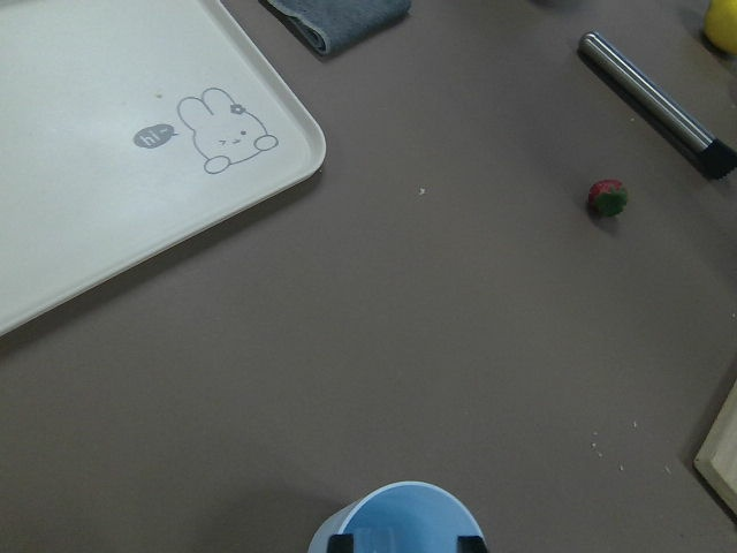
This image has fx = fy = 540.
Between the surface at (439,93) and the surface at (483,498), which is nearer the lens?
The surface at (483,498)

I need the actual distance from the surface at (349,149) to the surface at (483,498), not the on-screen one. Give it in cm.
26.6 cm

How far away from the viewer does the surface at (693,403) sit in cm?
43.2 cm

